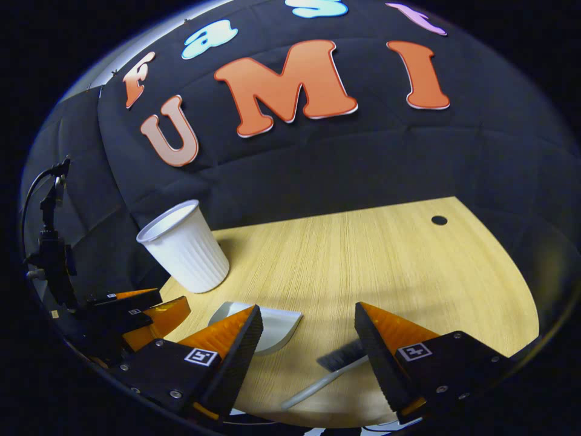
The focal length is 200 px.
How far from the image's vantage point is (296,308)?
363mm

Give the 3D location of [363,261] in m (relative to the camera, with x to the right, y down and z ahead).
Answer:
(0.174, 0.119, 0.429)

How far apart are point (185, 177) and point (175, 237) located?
424mm

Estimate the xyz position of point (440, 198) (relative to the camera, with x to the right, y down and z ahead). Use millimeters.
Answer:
(562, -90, 567)

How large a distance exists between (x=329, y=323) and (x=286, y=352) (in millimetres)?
104

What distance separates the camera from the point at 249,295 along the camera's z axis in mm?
437

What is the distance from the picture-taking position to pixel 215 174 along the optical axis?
67.6 cm

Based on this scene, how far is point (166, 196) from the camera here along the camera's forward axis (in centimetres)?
77.3

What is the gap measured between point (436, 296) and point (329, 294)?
22.5cm

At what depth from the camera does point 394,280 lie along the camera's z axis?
13.48 inches

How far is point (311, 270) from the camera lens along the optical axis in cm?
45.8

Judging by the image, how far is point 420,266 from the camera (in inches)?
13.58

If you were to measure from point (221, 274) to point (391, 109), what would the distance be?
0.743 metres

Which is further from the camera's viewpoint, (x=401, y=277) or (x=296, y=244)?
(x=296, y=244)

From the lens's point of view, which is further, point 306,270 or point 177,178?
point 177,178

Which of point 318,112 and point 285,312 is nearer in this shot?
point 285,312

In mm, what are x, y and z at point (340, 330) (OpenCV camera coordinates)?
(87, 230, 284)

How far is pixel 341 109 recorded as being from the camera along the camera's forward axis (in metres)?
0.467

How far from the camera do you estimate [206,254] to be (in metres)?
0.466

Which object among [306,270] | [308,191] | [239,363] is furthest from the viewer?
[308,191]

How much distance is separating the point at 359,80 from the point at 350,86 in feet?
0.127

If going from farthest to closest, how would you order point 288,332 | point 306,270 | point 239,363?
point 306,270 > point 288,332 > point 239,363

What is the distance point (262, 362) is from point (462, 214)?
70.4 centimetres
